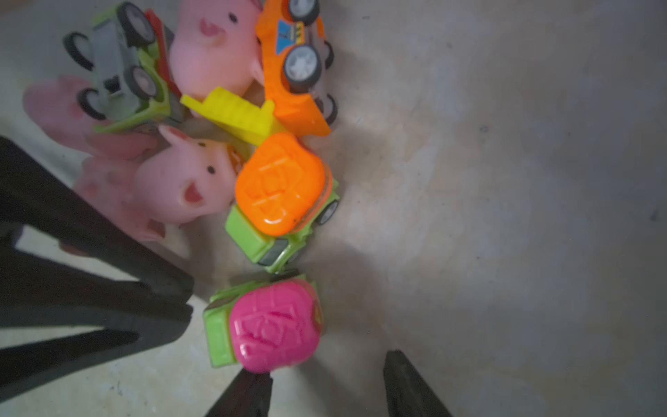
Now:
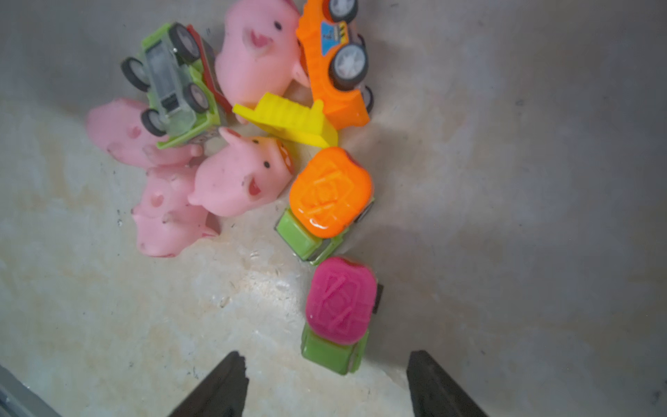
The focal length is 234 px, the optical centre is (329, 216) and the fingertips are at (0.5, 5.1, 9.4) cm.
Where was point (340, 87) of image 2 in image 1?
[292, 89]
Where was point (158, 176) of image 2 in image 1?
[96, 165]
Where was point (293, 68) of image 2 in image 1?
[251, 66]
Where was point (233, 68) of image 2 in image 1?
[185, 57]
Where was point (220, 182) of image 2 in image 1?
[158, 182]
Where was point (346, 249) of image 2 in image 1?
[296, 265]
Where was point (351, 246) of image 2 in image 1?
[301, 262]
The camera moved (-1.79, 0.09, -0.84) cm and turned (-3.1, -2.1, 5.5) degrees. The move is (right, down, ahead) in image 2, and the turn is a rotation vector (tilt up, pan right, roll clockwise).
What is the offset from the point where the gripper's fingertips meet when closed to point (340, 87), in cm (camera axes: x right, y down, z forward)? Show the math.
Match in image 1: (292, 89)
Lens distortion: small
Without the rotation = (292, 89) rotated by (3.1, 2.1, -5.5) degrees = (287, 77)
Shift in x = 287 - 340 = -53 px
Pixels from centre = 287 - 329 = -42 px
Depth = (focal length · move right - pixels from centre · move ahead) / shift = (234 · (-1.79) - (-42) · (-0.84)) / (-53) = (-418.86 - 35.28) / (-53) = -454.14 / (-53) = 8.6 cm
Right of the camera ≈ 0.4 cm
Down from the camera ≈ -4.4 cm
Offset = (right, down, depth) - fingertips = (0.4, -4.4, 8.6) - (0.5, 5.1, 9.4) = (-0.1, -9.5, -0.8) cm
Would the fingertips close on that exact spot? no
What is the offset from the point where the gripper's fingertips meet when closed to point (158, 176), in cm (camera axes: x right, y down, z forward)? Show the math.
Match in image 1: (96, 165)
Lens distortion: small
Without the rotation = (96, 165) rotated by (3.1, 2.1, -5.5) degrees = (106, 175)
Shift in x = 106 - 158 = -52 px
Pixels from centre = 106 - 329 = -223 px
Depth = (focal length · move right - pixels from centre · move ahead) / shift = (234 · (-1.79) - (-223) · (-0.84)) / (-52) = (-418.86 - 187.32) / (-52) = -606.18 / (-52) = 11.7 cm
Right of the camera = (x - centre x) · depth / focal length = (158 - 329) · 11.7 / 234 = -8.5 cm
Down from the camera = (y - centre y) · depth / focal length = (176 - 216) · 11.7 / 234 = -2.0 cm
Offset = (right, down, depth) - fingertips = (-8.5, -2.0, 11.7) - (0.5, 5.1, 9.4) = (-9.0, -7.1, 2.3) cm
Would the fingertips close on that exact spot? no
